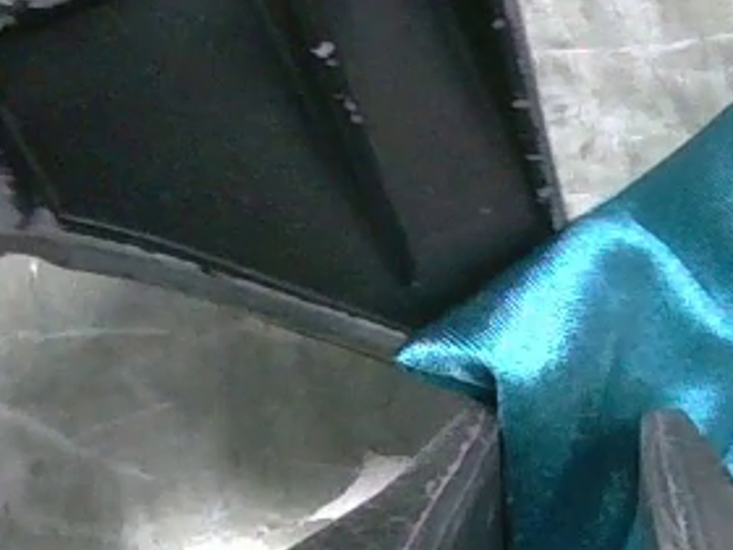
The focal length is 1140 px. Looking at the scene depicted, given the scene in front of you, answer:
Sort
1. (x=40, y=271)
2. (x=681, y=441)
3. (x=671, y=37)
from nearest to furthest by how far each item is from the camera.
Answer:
(x=681, y=441) < (x=671, y=37) < (x=40, y=271)

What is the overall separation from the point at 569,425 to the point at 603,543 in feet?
0.058

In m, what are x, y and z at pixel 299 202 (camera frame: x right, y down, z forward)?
(-0.007, -0.009, 0.144)

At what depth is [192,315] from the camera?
0.203 metres

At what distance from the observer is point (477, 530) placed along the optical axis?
132 millimetres

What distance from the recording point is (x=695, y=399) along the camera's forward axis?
150 millimetres

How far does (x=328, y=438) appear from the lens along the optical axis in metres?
0.186

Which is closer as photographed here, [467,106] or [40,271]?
[467,106]

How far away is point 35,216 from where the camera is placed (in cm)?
13.0

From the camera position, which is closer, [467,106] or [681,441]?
[681,441]

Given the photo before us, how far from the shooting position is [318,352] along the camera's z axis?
0.192 meters

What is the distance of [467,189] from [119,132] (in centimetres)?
4.3

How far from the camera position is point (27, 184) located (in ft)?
0.427

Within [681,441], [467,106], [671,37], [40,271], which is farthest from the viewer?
[40,271]

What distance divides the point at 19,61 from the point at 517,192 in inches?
2.39

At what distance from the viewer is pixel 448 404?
0.181 meters

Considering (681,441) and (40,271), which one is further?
(40,271)

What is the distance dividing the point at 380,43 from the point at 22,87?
0.039m

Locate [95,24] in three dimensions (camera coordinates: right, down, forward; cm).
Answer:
(-2.8, -2.7, 13.2)

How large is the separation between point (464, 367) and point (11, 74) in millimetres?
62

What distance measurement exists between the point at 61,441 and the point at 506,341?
8.8cm

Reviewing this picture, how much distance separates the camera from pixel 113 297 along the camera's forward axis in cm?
20.9

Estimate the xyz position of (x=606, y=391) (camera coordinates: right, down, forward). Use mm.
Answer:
(32, 15, 148)
